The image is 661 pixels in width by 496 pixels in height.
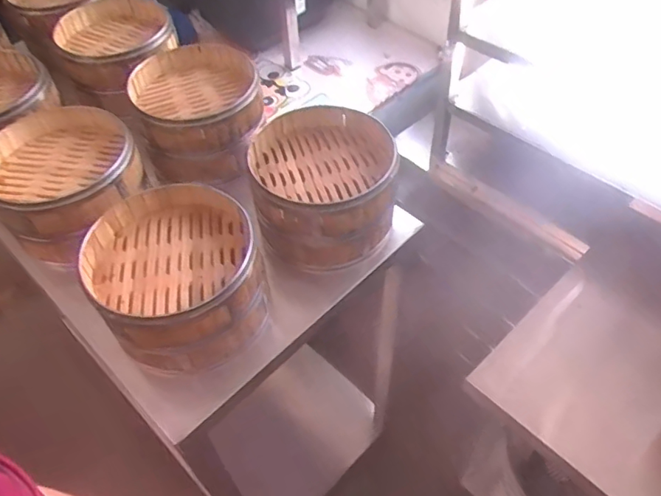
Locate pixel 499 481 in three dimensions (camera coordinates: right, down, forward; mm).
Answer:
(441, 608, 1397)

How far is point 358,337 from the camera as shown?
1.51 meters

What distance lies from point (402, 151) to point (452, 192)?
0.555 ft

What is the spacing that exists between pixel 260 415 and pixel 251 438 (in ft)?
0.21

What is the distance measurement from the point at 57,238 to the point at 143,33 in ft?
1.78

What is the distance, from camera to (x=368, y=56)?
1.56 metres

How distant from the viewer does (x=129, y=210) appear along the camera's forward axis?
73.8cm

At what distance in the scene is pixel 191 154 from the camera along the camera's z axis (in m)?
0.91

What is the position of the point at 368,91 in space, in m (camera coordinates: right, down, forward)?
(0.098, -0.403, 1.381)

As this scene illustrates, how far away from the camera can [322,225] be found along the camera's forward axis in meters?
0.73

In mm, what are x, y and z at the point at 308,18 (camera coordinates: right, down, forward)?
(-66, -693, 1628)

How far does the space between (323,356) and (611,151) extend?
36.34 inches

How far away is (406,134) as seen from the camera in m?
1.37

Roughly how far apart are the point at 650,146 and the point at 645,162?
1.58 inches

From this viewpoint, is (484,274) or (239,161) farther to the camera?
(484,274)

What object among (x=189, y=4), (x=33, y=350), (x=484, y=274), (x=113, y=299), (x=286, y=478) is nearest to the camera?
(x=113, y=299)

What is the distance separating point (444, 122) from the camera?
3.919 ft

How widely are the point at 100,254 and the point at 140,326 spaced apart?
16.7 cm

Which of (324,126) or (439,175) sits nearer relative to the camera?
(324,126)

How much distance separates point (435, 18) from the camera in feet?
5.07

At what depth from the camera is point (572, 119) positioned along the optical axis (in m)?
1.28

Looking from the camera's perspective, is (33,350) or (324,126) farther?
(33,350)

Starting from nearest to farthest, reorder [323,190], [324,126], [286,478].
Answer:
[323,190] → [324,126] → [286,478]
